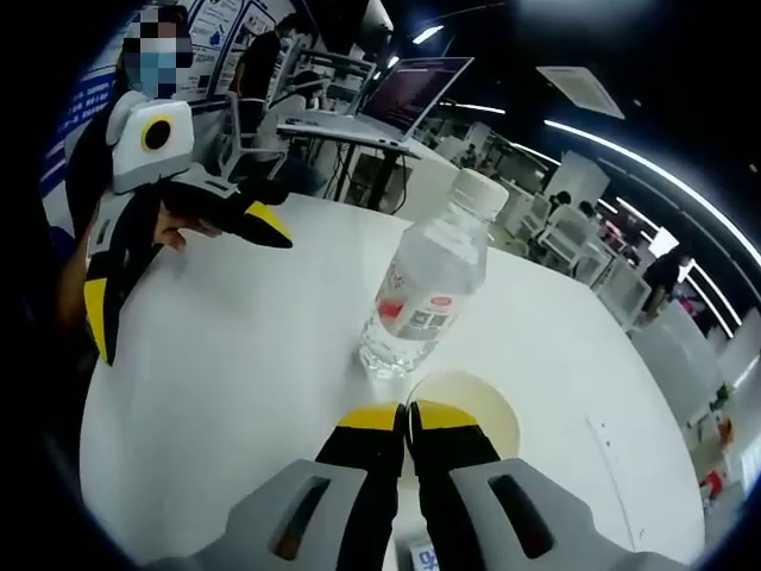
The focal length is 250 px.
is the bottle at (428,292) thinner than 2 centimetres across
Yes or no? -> no
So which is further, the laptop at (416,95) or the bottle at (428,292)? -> The more distant is the laptop.
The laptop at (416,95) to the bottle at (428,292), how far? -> approx 48.2 centimetres
